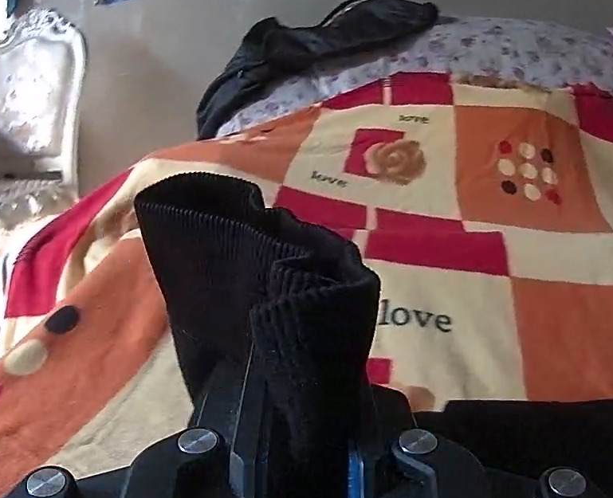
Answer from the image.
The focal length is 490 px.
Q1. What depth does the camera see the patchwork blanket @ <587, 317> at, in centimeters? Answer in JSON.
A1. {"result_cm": 32.6}

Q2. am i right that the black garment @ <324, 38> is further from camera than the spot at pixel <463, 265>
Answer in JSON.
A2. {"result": true}

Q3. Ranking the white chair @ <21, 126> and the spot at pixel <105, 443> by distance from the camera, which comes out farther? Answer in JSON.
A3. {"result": "white chair @ <21, 126>"}

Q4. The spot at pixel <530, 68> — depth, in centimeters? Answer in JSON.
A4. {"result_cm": 95.8}

